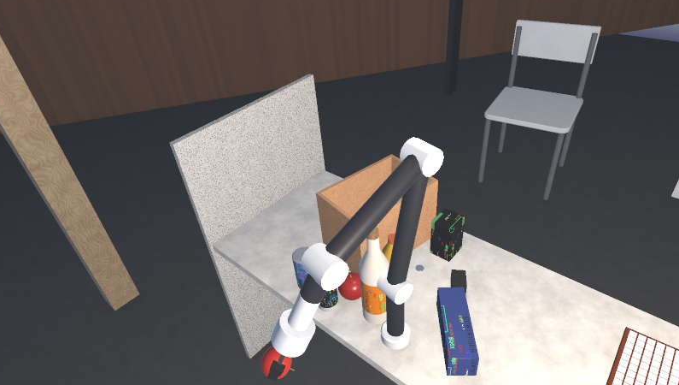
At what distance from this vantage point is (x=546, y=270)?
1.272m

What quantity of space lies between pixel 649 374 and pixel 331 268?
0.806 meters

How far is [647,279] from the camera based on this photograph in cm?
202.5

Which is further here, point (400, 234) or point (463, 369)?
point (463, 369)

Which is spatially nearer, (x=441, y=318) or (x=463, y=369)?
(x=463, y=369)

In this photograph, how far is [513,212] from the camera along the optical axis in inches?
97.10

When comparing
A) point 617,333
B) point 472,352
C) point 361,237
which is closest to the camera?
point 361,237

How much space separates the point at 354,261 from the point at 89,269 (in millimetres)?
1373

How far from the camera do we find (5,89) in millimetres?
1506

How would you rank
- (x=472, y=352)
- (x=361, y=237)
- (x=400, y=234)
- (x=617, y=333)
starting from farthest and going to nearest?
(x=617, y=333), (x=472, y=352), (x=400, y=234), (x=361, y=237)

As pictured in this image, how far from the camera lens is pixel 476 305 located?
3.922 feet

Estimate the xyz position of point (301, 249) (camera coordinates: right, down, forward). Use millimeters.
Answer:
(-106, 162, 1253)

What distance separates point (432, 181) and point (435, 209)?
107 mm

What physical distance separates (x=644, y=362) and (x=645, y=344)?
2.09 inches

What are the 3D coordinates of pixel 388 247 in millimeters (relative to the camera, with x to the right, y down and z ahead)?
(131, 149, 1186)

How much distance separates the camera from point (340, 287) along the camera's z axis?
122.0cm

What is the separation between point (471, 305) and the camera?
119.7 centimetres

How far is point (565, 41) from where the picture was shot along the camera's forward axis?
7.835 feet

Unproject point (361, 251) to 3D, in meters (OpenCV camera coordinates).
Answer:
(0.062, 0.162, 1.219)

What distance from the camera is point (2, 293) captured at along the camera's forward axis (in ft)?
7.545

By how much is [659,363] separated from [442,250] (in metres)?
0.568

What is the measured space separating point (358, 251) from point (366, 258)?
0.550 feet
